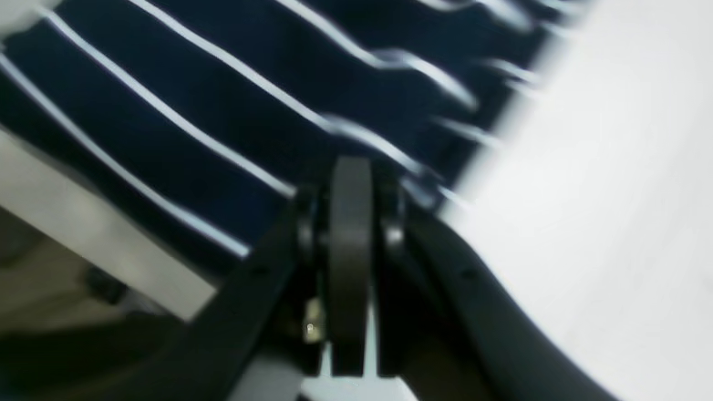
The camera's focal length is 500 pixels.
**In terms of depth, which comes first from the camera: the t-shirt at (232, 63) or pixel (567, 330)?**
Pixel (567, 330)

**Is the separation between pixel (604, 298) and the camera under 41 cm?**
Yep

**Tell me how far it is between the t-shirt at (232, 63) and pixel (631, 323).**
20.8 cm

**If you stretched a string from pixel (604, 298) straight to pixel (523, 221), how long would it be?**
4.5 cm

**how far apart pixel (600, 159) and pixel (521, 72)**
4.9 cm

